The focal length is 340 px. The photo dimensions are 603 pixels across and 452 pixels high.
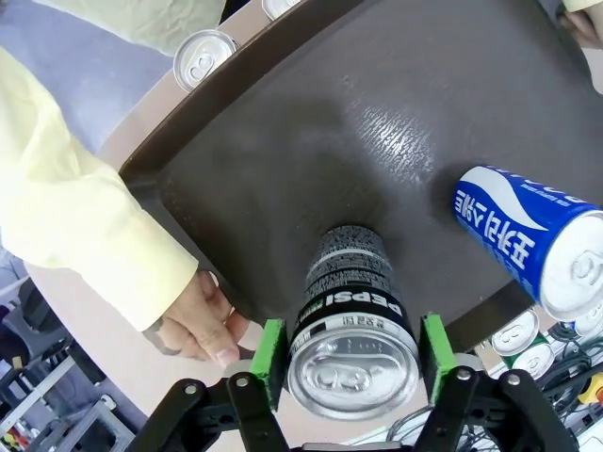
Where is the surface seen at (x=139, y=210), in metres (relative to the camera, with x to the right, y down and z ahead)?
(-0.107, -0.013, 0.211)

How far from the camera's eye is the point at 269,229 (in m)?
0.26

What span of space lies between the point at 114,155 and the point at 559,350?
91.1 centimetres

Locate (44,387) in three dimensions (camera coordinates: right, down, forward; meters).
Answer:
(-1.441, 0.885, 1.385)

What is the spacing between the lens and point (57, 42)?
117.0cm

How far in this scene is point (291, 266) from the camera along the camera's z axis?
26.6 cm

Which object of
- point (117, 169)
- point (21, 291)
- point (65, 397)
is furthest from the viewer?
point (65, 397)

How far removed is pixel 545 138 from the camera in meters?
0.21

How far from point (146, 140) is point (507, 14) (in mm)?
279

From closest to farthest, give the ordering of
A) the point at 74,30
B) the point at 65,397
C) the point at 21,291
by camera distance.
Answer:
the point at 74,30, the point at 21,291, the point at 65,397

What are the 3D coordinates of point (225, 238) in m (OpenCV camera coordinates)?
(-0.059, 0.007, 0.264)

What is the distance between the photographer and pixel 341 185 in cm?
24.1

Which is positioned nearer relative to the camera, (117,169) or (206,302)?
(206,302)

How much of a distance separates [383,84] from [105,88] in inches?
56.26

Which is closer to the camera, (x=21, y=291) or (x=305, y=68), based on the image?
(x=305, y=68)

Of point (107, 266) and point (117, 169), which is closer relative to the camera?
point (107, 266)

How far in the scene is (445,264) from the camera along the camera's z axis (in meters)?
0.25

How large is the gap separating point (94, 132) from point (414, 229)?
148.5cm

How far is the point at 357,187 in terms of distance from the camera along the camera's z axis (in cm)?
24.0

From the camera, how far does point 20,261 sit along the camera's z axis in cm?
159.3

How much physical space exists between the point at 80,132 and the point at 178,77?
55.98 inches

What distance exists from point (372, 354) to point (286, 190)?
16.1 cm

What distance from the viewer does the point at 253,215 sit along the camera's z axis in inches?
10.06
